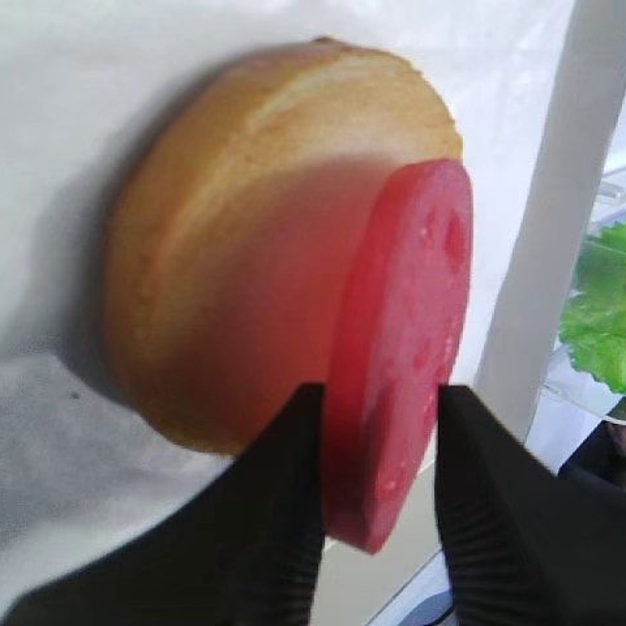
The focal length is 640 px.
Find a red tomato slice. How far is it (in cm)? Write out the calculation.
Location: (406, 292)
Endpoints: (348, 543), (439, 160)
Apparent size = √((439 - 348)² + (543 - 160)²) = 394 px
Real size ≈ 6.9 cm
Distance = focal length · real size / apparent size = 640 · 6.9 / 394 = 11.2 cm
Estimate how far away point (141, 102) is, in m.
0.108
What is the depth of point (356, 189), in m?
0.121
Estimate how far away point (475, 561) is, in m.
0.086
